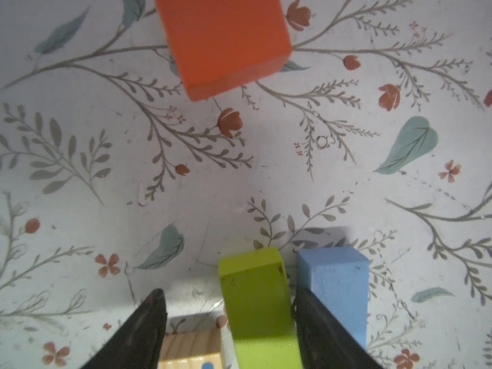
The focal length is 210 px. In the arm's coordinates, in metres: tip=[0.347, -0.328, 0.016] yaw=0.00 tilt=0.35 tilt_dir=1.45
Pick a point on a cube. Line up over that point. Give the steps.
Cube: at (333, 269)
Where the gripper would land: (232, 302)
Offset right in the picture ≈ 0.046 m
Offset up in the picture ≈ 0.014 m
Picture right, in the arm's axes = (cos(yaw), sin(yaw)) = (cos(0.00), sin(0.00)) = (1.000, 0.000)
Picture up, in the arm's axes = (-sin(yaw), cos(yaw)) = (0.000, 1.000)
Move = offset right × picture right + offset up × picture up = 0.046 × (1.000, 0.000) + 0.014 × (0.000, 1.000) = (0.046, 0.014) m
New position = tip + move = (0.347, -0.328) + (0.046, 0.014) = (0.393, -0.314) m
Length of the move = √(0.046² + 0.014²) = 0.048 m
Lined up before the move (within 0.02 m)? 0.048 ≥ 0.02, so no
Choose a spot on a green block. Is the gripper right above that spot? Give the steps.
Green block: at (253, 279)
Where the gripper would land: (232, 302)
Offset right in the picture ≈ 0.010 m
Offset up in the picture ≈ 0.010 m
Picture right, in the arm's axes = (cos(yaw), sin(yaw)) = (cos(0.00), sin(0.00)) = (1.000, 0.000)
Picture up, in the arm's axes = (-sin(yaw), cos(yaw)) = (0.000, 1.000)
Move = offset right × picture right + offset up × picture up = 0.010 × (1.000, 0.000) + 0.010 × (0.000, 1.000) = (0.010, 0.010) m
New position = tip + move = (0.347, -0.328) + (0.010, 0.010) = (0.357, -0.318) m
Length of the move = √(0.010² + 0.010²) = 0.014 m
Lined up (within 0.02 m)? 0.014 < 0.02, so yes
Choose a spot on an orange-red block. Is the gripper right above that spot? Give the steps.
Orange-red block: at (228, 37)
Where the gripper would land: (232, 302)
Offset right in the picture ≈ -0.001 m
Offset up in the picture ≈ 0.089 m
Picture right, in the arm's axes = (cos(yaw), sin(yaw)) = (cos(0.00), sin(0.00)) = (1.000, 0.000)
Picture up, in the arm's axes = (-sin(yaw), cos(yaw)) = (0.000, 1.000)
Move = offset right × picture right + offset up × picture up = -0.001 × (1.000, 0.000) + 0.089 × (0.000, 1.000) = (-0.001, 0.089) m
New position = tip + move = (0.347, -0.328) + (-0.001, 0.089) = (0.346, -0.239) m
Length of the move = √((-0.001)² + 0.089²) = 0.089 m
Lined up (within 0.02 m)? 0.089 ≥ 0.02, so no
